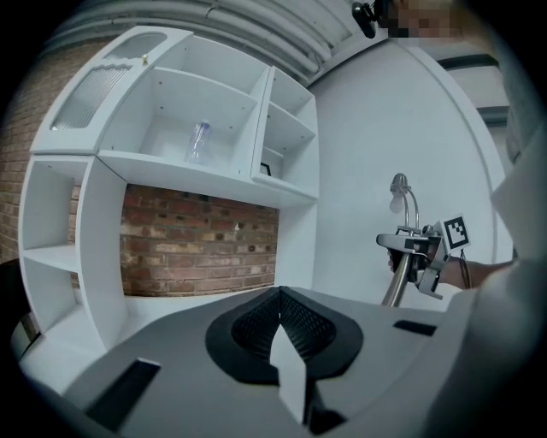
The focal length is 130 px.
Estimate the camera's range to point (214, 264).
55.1 centimetres
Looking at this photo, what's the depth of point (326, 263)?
77.5 centimetres
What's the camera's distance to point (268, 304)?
8.6 centimetres
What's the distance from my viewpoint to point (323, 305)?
7.2 centimetres
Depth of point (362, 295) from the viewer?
55.3 centimetres
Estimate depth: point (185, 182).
34.1 centimetres
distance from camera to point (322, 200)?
84.9 centimetres
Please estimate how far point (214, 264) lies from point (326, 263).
65.5 centimetres
